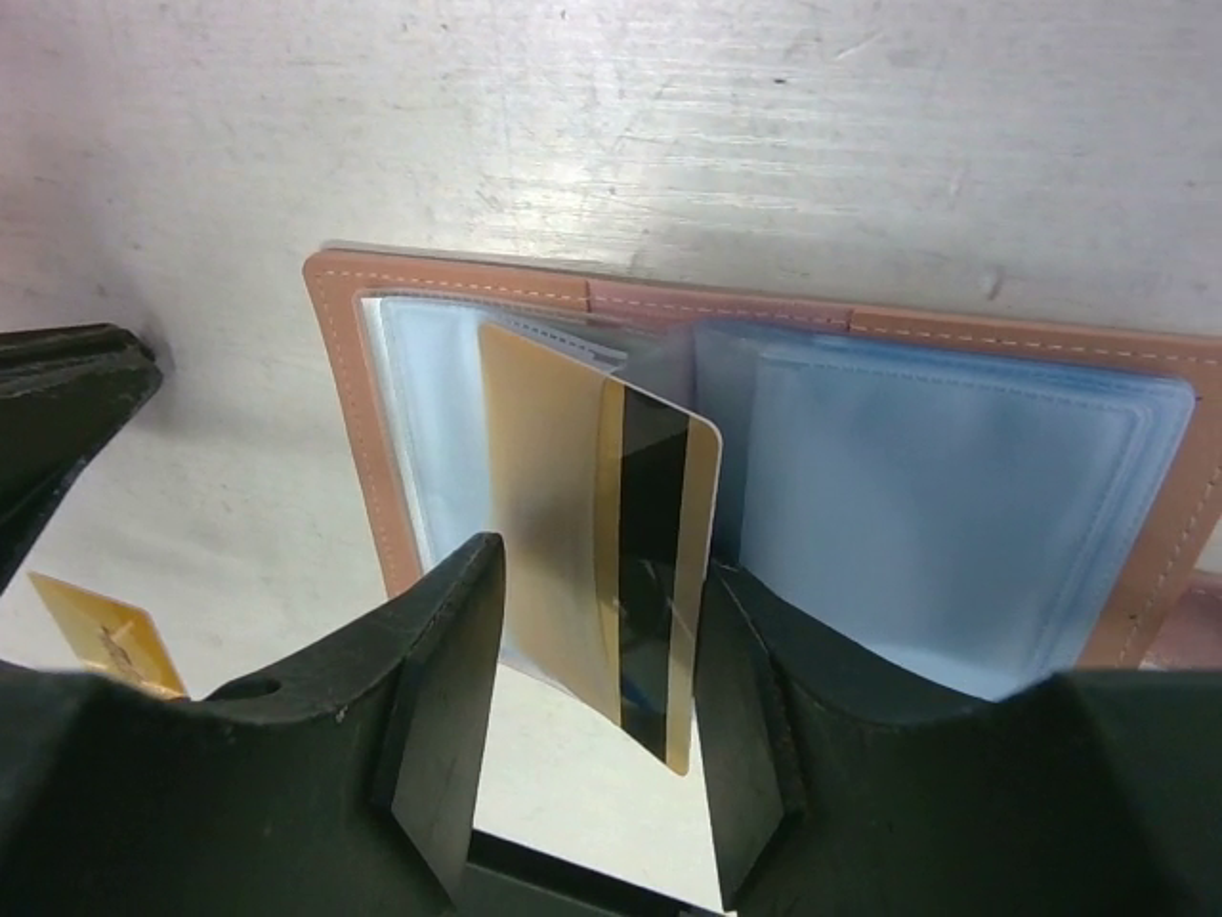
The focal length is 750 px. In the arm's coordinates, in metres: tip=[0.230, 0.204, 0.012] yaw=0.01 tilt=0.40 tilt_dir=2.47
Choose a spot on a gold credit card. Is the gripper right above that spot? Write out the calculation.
Gold credit card: at (554, 497)
Going straight down, the gripper lands at: (592, 550)
Error right in the image ≈ -0.006 m
Error up in the image ≈ 0.015 m
Image right, in the arm's axes = (cos(yaw), sin(yaw)) = (cos(0.01), sin(0.01)) = (1.000, 0.010)
Image up, in the arm's axes = (-sin(yaw), cos(yaw)) = (-0.010, 1.000)
Move = error right * image right + error up * image up = -0.006 * (1.000, 0.010) + 0.015 * (-0.010, 1.000) = (-0.006, 0.015) m
New position = tip + move = (0.230, 0.204) + (-0.006, 0.015) = (0.224, 0.219) m
Length of the move = sqrt((-0.006)^2 + 0.015^2) = 0.016 m
Lined up (within 0.02 m)? 0.016 < 0.02, so yes
